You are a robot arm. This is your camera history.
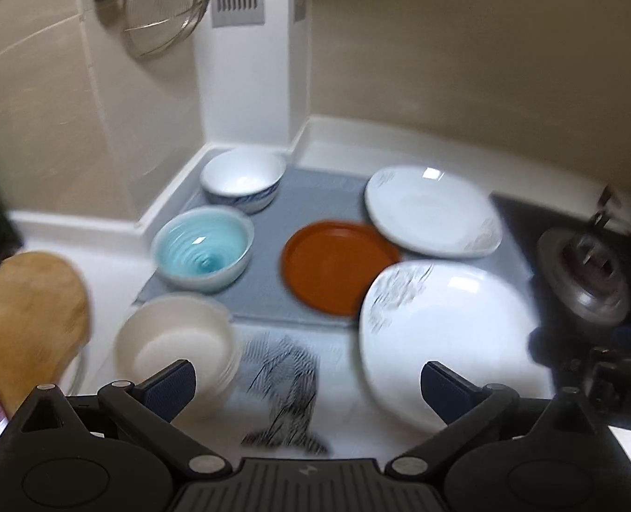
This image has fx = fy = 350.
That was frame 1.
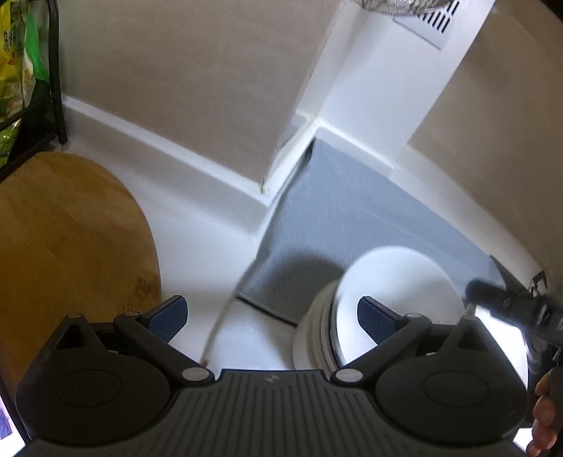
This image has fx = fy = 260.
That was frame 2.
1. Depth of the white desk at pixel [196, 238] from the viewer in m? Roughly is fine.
The range from the camera to the white desk at pixel [196, 238] is 0.25 meters.
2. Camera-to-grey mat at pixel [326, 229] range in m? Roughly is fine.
Looking through the camera, the grey mat at pixel [326, 229] is about 0.31 meters away.
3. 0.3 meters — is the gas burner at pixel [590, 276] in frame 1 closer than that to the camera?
No
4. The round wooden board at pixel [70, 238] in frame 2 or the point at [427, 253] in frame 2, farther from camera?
Comparing the point at [427, 253] in frame 2 and the round wooden board at pixel [70, 238] in frame 2, the more distant object is the point at [427, 253] in frame 2.
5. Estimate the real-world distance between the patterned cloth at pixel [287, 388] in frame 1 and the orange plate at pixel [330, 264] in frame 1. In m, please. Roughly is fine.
In the real scene, the patterned cloth at pixel [287, 388] in frame 1 and the orange plate at pixel [330, 264] in frame 1 are separated by 0.17 meters, point to point.
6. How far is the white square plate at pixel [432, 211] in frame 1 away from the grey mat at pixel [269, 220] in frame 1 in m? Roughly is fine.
The distance of the white square plate at pixel [432, 211] in frame 1 from the grey mat at pixel [269, 220] in frame 1 is about 0.25 meters.
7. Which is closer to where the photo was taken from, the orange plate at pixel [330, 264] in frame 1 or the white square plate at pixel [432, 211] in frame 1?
Looking at the orange plate at pixel [330, 264] in frame 1 and the white square plate at pixel [432, 211] in frame 1, what sits nearer the lens is the orange plate.
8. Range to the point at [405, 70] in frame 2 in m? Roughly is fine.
Seen from the camera, the point at [405, 70] in frame 2 lies at a depth of 0.26 meters.
